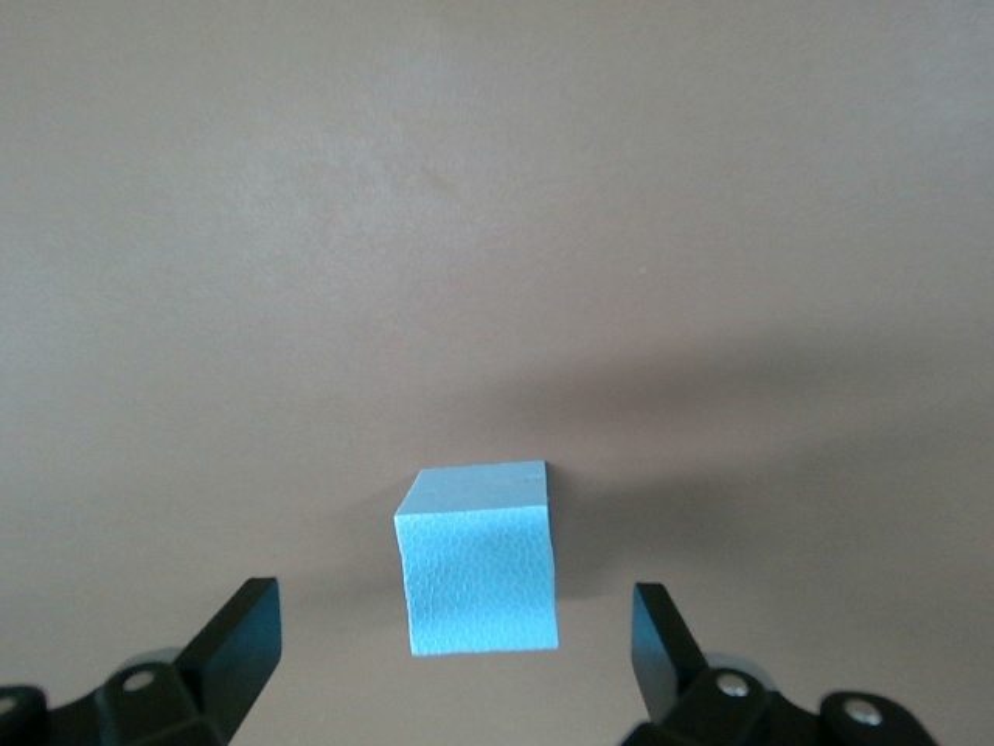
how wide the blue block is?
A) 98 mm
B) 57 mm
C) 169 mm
B
